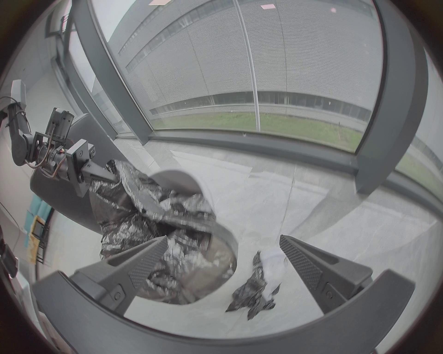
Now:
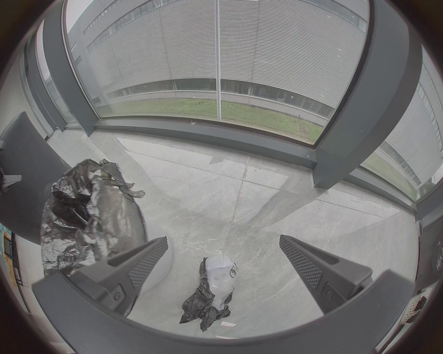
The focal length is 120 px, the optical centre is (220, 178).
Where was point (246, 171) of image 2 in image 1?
[294, 177]
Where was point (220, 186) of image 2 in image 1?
[271, 191]
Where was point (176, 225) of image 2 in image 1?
[232, 223]
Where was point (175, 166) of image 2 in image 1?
[231, 173]
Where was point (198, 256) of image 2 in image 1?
[251, 250]
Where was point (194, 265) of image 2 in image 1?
[248, 258]
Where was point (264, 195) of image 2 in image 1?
[311, 199]
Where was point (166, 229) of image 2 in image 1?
[225, 226]
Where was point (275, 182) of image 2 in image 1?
[320, 188]
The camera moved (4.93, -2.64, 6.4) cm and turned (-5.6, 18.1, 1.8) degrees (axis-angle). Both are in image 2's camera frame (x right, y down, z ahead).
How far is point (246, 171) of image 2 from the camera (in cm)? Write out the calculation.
Same point in image 1: (294, 177)
Lens distortion: too large to triangulate
Depth ≈ 40.3 cm
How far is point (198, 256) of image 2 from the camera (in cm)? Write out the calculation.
Same point in image 1: (251, 250)
Lens distortion: too large to triangulate
Depth ≈ 27.4 cm
